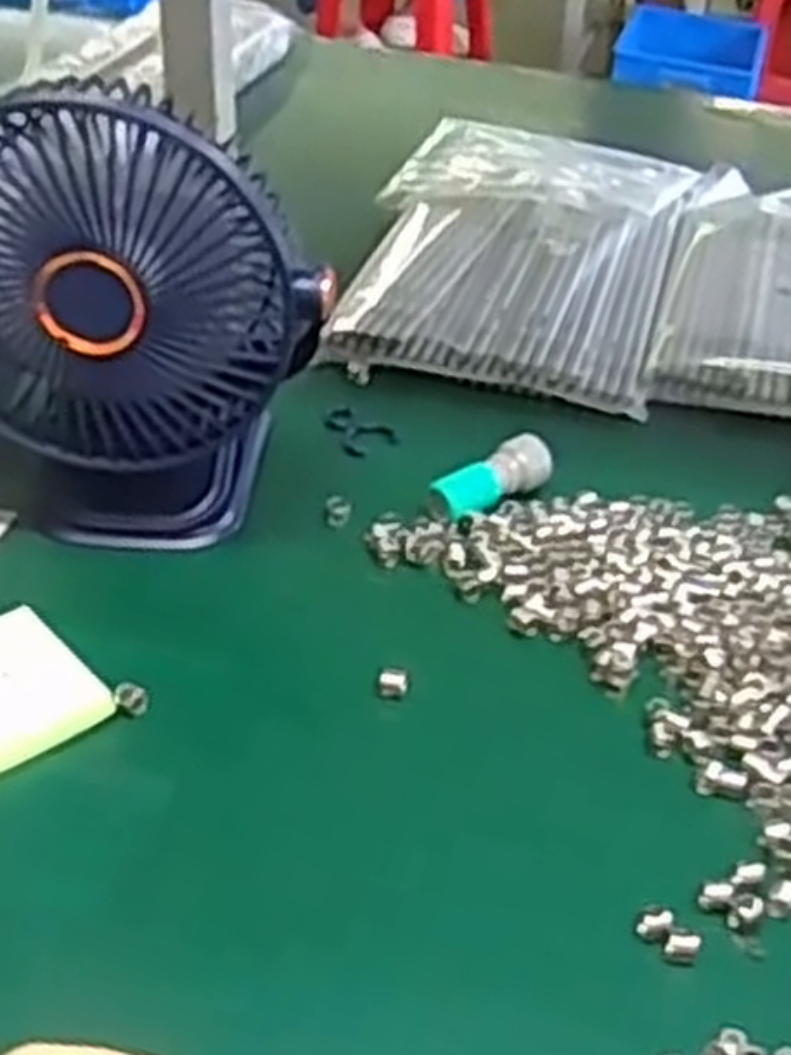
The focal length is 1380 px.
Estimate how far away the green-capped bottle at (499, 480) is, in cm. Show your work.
Endpoints: (437, 503), (549, 447)
True size ~ 5.8 cm
Size in the image = sqrt((549 - 437)**2 + (503 - 447)**2) = 125 px
Distance = focal length * true size / size in the image = 1380 * 5.8 / 125 = 64.0 cm
